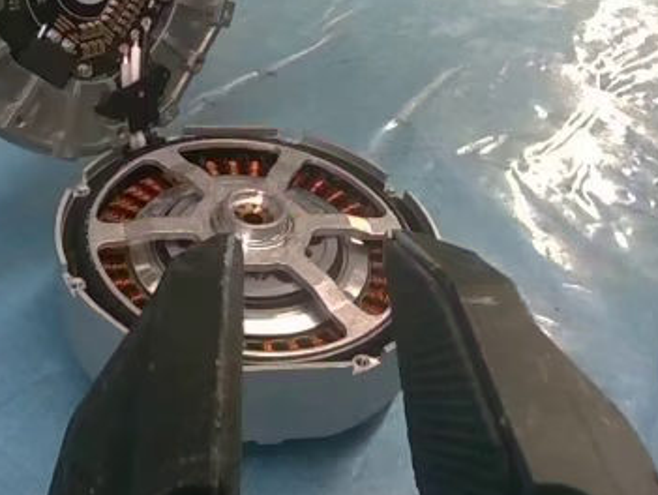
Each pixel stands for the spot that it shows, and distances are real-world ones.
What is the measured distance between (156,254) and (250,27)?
0.19 metres

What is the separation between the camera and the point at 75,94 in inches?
7.47

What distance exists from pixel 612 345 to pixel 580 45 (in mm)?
201

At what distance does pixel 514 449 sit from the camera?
0.217 feet

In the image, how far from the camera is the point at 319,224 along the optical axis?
0.18 meters

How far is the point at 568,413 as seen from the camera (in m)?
0.07

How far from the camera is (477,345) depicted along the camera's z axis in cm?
7.5

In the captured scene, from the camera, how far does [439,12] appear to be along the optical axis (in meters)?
0.38

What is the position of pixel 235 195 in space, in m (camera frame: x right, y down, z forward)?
(-0.023, -0.013, 0.183)

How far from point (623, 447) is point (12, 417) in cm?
13.7

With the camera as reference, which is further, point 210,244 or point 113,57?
point 113,57

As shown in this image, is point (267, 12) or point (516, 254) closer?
point (516, 254)

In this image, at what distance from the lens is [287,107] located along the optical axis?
28.5 centimetres

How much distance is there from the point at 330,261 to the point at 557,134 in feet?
0.54

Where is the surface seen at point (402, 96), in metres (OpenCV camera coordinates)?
(0.030, -0.062, 0.306)

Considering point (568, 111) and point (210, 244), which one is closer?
point (210, 244)

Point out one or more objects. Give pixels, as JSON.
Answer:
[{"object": "spoked rotor", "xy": [252, 231]}]

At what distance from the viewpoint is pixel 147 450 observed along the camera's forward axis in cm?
6.4
